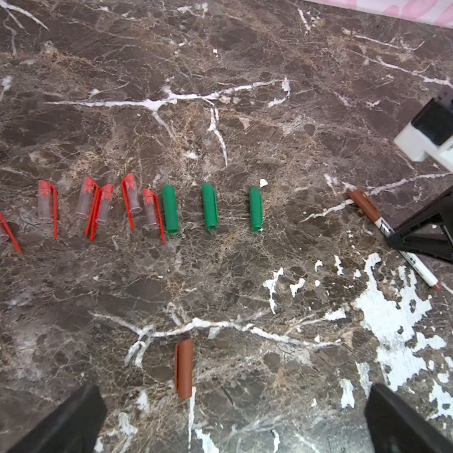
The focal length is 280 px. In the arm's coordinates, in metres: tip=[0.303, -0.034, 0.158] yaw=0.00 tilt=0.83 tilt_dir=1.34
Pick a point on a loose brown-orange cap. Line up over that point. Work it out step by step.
Loose brown-orange cap: at (183, 368)
Going straight down, the gripper lands at: (186, 369)
Offset right in the picture ≈ -0.002 m
Offset up in the picture ≈ 0.000 m
Picture right, in the arm's axes = (cos(yaw), sin(yaw)) = (cos(0.00), sin(0.00)) = (1.000, 0.000)
Picture up, in the arm's axes = (-sin(yaw), cos(yaw)) = (0.000, 1.000)
Move = offset right × picture right + offset up × picture up = -0.002 × (1.000, 0.000) + 0.000 × (0.000, 1.000) = (-0.002, 0.000) m
Goal = tip + move = (0.303, -0.034) + (-0.002, 0.000) = (0.301, -0.034) m
Length of the move = √((-0.002)² + 0.000²) = 0.002 m
Already lined up (within 0.02 m)? 0.002 < 0.02, so yes
